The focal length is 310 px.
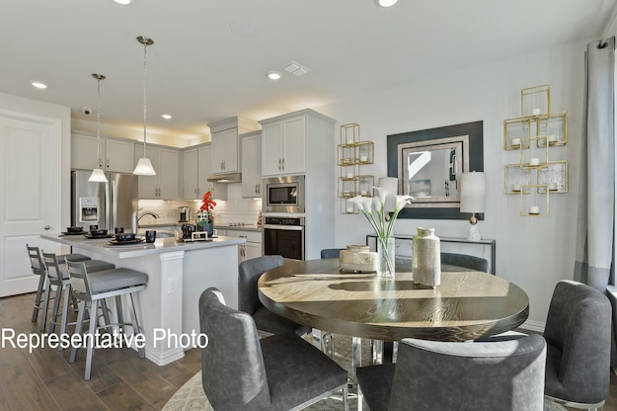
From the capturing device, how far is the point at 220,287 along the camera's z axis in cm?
281

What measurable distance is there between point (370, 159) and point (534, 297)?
2245 millimetres

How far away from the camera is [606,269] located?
7.50 ft

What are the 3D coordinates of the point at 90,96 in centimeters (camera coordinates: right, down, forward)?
(-289, -144, 407)

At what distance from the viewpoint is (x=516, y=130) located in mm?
3006

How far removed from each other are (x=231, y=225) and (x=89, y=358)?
3.12 metres

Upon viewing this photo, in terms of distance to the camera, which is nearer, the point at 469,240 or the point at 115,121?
the point at 469,240

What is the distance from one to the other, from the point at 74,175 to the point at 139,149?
1253 mm

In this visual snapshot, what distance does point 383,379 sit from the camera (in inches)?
47.8

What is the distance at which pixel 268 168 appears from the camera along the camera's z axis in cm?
431

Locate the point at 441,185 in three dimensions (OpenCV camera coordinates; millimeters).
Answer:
(1472, -225, 3420)

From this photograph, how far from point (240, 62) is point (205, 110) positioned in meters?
1.77

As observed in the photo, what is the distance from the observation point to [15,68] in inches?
128

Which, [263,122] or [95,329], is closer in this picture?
[95,329]

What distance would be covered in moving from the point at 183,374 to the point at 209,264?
0.87 m

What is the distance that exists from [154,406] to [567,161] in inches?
146

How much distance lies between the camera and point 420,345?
83 centimetres

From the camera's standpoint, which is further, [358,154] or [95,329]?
[358,154]

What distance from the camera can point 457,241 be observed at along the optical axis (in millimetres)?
3045

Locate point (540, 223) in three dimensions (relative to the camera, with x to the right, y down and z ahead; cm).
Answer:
(218, 17, 291)

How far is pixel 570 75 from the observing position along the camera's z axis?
2.77 m

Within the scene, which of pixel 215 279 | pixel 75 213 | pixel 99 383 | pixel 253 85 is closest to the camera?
pixel 99 383

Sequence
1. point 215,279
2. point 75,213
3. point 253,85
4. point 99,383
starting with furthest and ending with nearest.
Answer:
point 75,213
point 253,85
point 215,279
point 99,383
